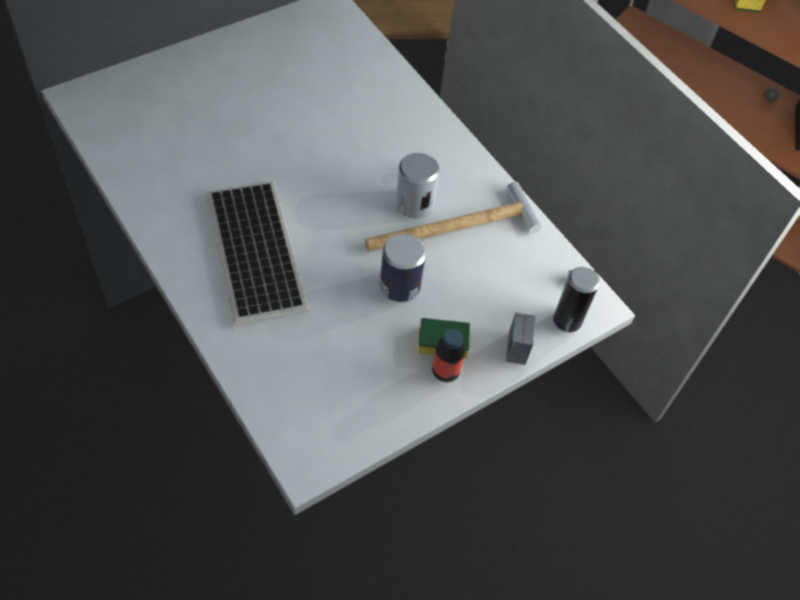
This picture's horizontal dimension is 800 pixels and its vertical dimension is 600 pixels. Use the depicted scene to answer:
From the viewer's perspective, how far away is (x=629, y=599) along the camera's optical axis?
2.204 m

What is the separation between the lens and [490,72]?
2.427 m

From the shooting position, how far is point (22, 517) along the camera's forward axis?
2.205 meters

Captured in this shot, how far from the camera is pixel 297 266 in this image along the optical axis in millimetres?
1680

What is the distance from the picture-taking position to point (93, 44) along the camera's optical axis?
6.155 ft

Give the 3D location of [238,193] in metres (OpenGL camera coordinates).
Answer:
(-0.303, 0.200, -1.757)

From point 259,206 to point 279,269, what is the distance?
14.9 centimetres

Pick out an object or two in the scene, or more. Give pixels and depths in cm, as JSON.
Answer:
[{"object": "box", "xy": [520, 338], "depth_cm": 156.4}]

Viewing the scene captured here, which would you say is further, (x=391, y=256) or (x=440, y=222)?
(x=440, y=222)

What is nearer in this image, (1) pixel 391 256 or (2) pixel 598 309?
(1) pixel 391 256

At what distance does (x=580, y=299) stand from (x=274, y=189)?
0.613 meters

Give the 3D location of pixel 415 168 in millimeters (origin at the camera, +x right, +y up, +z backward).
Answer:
(28, 238, -1700)

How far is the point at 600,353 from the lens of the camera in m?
2.557

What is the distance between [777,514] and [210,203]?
5.263 ft

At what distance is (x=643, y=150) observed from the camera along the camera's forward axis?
80.31 inches

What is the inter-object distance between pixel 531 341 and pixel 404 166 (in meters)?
0.401

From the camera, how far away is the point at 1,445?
7.549 ft

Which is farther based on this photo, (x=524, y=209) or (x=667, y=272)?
(x=667, y=272)
